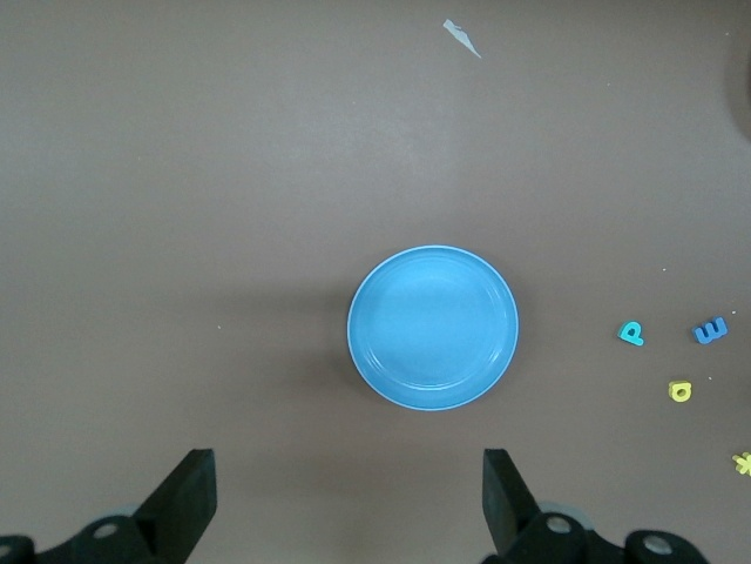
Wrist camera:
How far should the hand move laterally to line up with the blue plate at pixel x=434, y=320? 3.0 in right
Range to the blue plate at pixel x=434, y=320? 21.2 in
